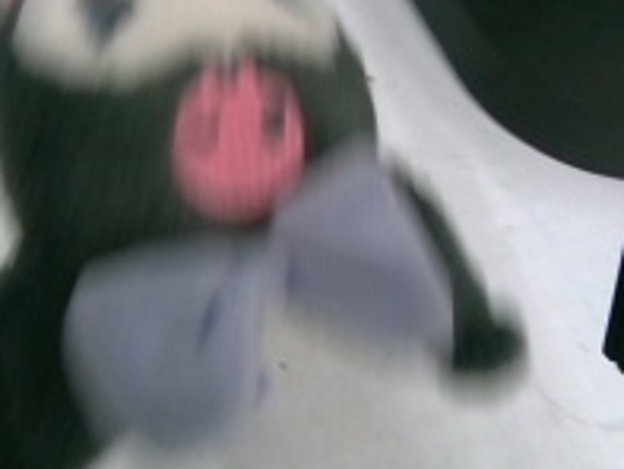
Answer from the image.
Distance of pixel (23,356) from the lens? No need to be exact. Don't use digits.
eighty-nine millimetres
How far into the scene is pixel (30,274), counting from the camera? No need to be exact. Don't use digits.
eighty-five millimetres
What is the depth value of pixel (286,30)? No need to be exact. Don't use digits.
ninety-four millimetres
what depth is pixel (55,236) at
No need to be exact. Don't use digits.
eighty-four millimetres
